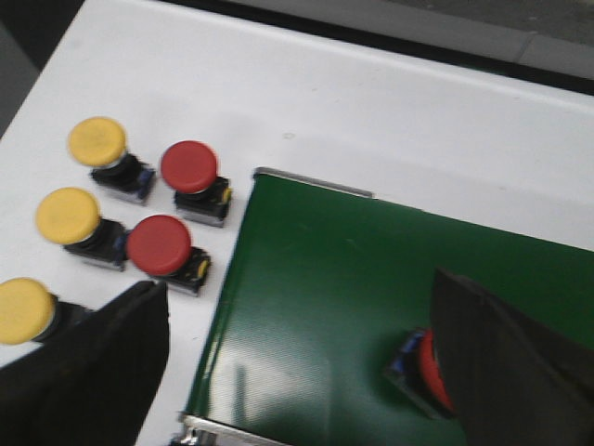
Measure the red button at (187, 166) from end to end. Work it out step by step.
Real size: about 3.6 cm
Endpoints: (161, 166), (217, 166)
Size in the image = 217 - 161 = 56 px
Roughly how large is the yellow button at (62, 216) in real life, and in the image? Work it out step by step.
Real size: about 3.8 cm
Endpoints: (35, 216), (99, 216)
Size in the image = 99 - 35 = 64 px
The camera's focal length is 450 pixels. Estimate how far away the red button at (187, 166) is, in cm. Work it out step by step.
Depth = focal length * real size / size in the image = 450 * 3.6 / 56 = 28.9 cm
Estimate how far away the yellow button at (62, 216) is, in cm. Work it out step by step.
Depth = focal length * real size / size in the image = 450 * 3.8 / 64 = 26.7 cm
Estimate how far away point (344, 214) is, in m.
0.287
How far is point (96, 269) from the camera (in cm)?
33.8
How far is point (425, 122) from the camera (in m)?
0.397
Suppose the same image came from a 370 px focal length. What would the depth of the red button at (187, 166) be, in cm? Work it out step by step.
Depth = focal length * real size / size in the image = 370 * 3.6 / 56 = 23.8 cm
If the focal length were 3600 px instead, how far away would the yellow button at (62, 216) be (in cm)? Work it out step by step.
Depth = focal length * real size / size in the image = 3600 * 3.8 / 64 = 213.8 cm
